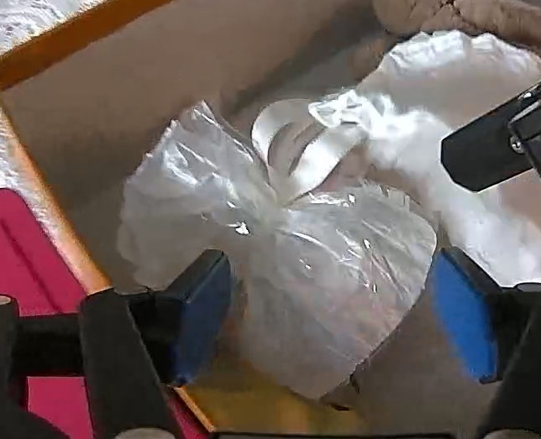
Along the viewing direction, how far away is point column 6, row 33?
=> 13.7 inches
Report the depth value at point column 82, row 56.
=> 8.3 inches
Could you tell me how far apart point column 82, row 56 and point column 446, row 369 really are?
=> 7.2 inches
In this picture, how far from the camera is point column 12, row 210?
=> 6.3 inches
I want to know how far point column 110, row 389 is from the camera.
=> 3.1 inches
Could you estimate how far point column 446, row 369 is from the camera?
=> 9.5 inches
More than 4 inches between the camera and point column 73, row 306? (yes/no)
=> Yes
